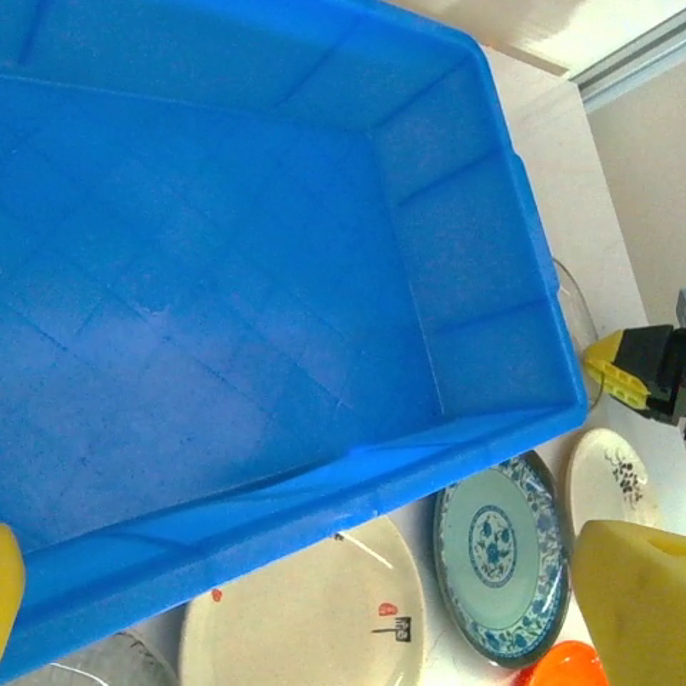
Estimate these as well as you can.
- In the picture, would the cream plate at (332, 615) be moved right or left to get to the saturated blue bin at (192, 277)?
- Left
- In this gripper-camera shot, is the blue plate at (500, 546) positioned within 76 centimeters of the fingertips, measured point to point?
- Yep
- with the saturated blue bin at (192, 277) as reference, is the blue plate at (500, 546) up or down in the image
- Down
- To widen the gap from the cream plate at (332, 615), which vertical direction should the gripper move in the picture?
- Up
